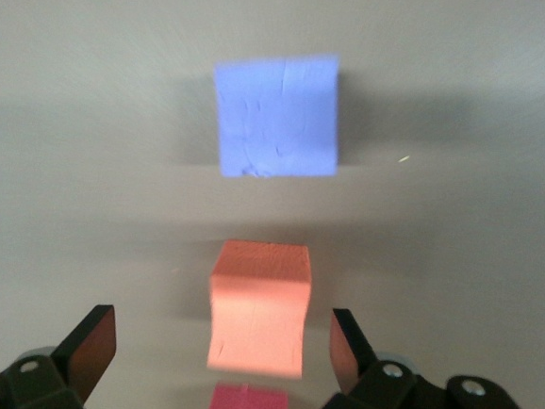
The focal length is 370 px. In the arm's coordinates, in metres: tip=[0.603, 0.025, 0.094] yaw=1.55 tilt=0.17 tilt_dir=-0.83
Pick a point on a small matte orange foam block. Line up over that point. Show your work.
Small matte orange foam block: at (258, 280)
Spot straight below the gripper: (238, 280)
Error right in the picture ≈ 0.011 m
Error up in the picture ≈ 0.000 m
Picture right, in the arm's axes = (cos(yaw), sin(yaw)) = (cos(1.55), sin(1.55)) = (0.021, 1.000)
Picture up, in the arm's axes = (-sin(yaw), cos(yaw)) = (-1.000, 0.021)
Move = error right · picture right + error up · picture up = 0.011 · (0.021, 1.000) + 0.000 · (-1.000, 0.021) = (0.000, 0.011) m
Target = tip + move = (0.603, 0.025) + (0.000, 0.011) = (0.603, 0.036) m
Distance to move = √(0.000² + 0.011²) = 0.011 m
Lined up before moving (within 0.02 m)? 0.011 < 0.02, so yes
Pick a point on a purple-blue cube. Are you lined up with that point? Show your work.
Purple-blue cube: at (277, 104)
Spot straight below the gripper: (238, 280)
Error right in the picture ≈ 0.023 m
Error up in the picture ≈ 0.099 m
Picture right, in the arm's axes = (cos(yaw), sin(yaw)) = (cos(1.55), sin(1.55)) = (0.021, 1.000)
Picture up, in the arm's axes = (-sin(yaw), cos(yaw)) = (-1.000, 0.021)
Move = error right · picture right + error up · picture up = 0.023 · (0.021, 1.000) + 0.099 · (-1.000, 0.021) = (-0.099, 0.025) m
Target = tip + move = (0.603, 0.025) + (-0.099, 0.025) = (0.504, 0.050) m
Distance to move = √((-0.099)² + 0.025²) = 0.102 m
Lined up (within 0.02 m)? 0.102 ≥ 0.02, so no
